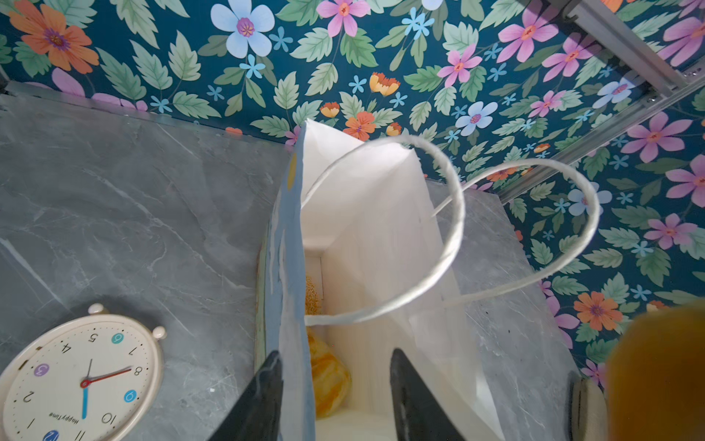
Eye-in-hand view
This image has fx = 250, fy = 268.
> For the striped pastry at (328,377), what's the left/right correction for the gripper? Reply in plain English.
It's 0.4 inches left.
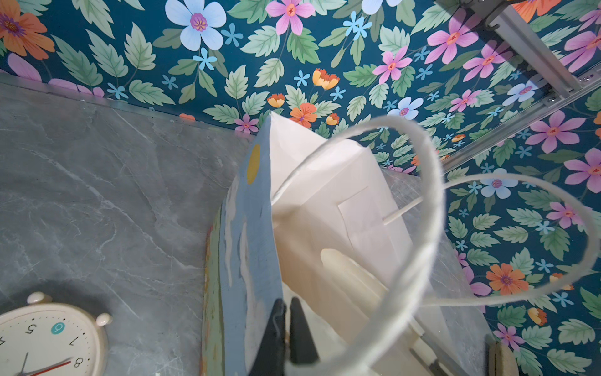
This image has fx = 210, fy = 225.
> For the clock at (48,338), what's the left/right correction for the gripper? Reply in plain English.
It's 9.8 inches left.
